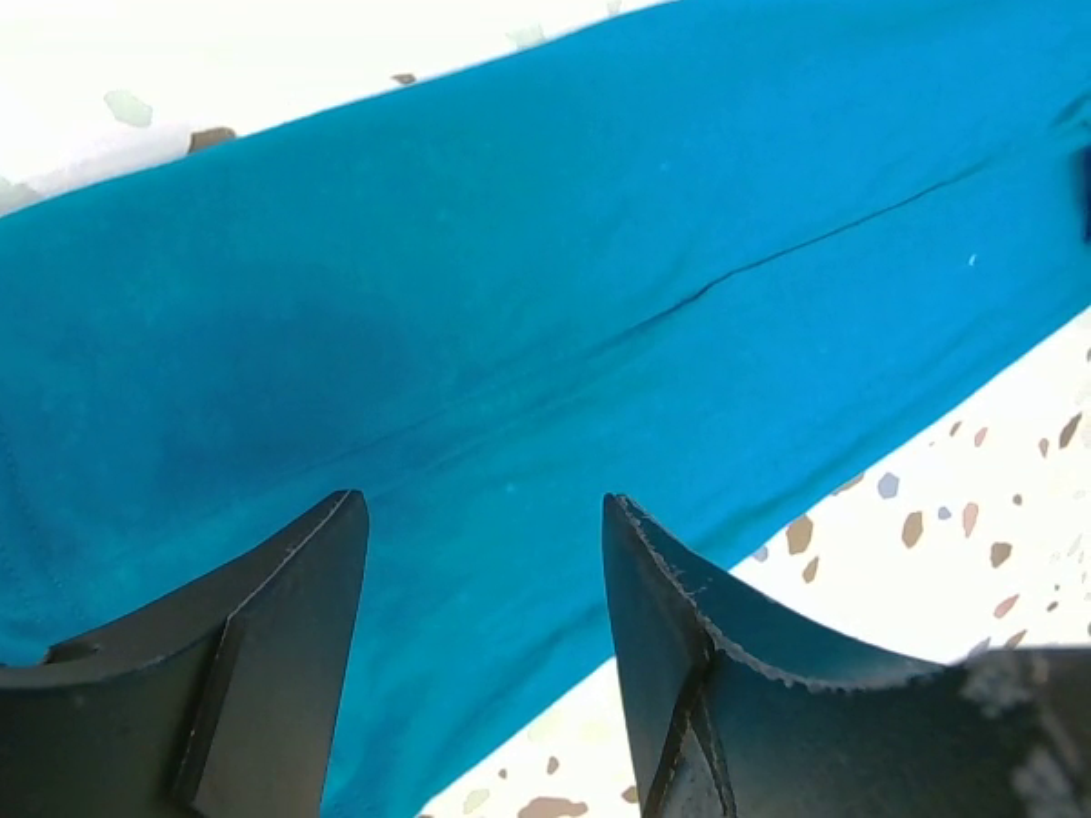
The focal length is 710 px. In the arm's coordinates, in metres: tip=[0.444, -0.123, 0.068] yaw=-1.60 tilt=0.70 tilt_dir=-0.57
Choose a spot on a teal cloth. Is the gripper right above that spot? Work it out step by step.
Teal cloth: at (680, 255)
Going straight down, the gripper lands at: (413, 432)
Error right in the picture ≈ 0.085 m
Error up in the picture ≈ 0.045 m
Picture right, in the arm's axes = (cos(yaw), sin(yaw)) = (cos(-1.60), sin(-1.60)) = (-0.029, -1.000)
Picture up, in the arm's axes = (-sin(yaw), cos(yaw)) = (1.000, -0.029)
Move = error right · picture right + error up · picture up = 0.085 · (-0.029, -1.000) + 0.045 · (1.000, -0.029) = (0.043, -0.086) m
Target = tip + move = (0.444, -0.123) + (0.043, -0.086) = (0.487, -0.209) m
Length of the move = √(0.043² + (-0.086)²) = 0.096 m
Lined up (within 0.02 m)? 0.096 ≥ 0.02, so no
